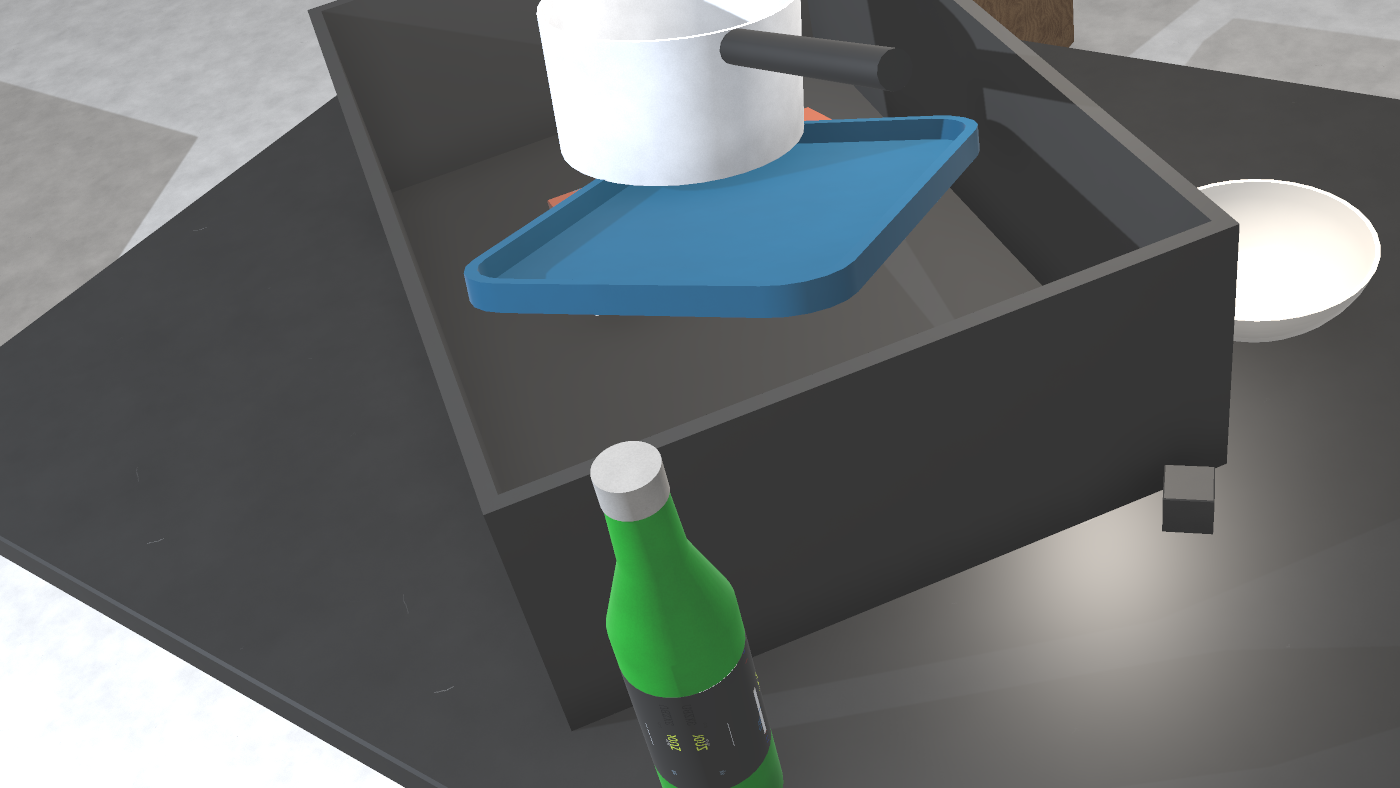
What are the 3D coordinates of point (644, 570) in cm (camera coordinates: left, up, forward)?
(2.3, -7.5, 64.5)

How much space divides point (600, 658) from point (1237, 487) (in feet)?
1.214

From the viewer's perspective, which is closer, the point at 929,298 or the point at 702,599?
the point at 702,599

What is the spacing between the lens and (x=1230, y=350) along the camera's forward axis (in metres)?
0.817

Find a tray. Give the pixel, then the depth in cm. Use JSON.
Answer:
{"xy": [734, 230], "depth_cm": 88.4}

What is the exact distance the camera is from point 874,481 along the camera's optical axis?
2.573 feet

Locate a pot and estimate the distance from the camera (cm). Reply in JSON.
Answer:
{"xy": [690, 84], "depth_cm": 92.5}

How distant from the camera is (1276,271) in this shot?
0.980m

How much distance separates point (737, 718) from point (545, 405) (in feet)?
1.210

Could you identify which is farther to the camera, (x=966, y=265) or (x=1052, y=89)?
(x=966, y=265)

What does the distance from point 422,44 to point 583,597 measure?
23.33 inches

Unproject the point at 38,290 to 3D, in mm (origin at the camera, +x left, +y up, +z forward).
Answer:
(1137, 178, 2624)

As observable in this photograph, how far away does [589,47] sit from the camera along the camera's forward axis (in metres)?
0.926

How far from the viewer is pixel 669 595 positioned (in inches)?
25.66

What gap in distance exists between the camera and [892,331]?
1.010 metres

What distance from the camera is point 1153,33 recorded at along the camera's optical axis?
256.2 centimetres

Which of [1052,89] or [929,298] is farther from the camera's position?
[929,298]

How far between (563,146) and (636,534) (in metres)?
0.438

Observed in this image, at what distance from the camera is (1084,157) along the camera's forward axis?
0.883 m
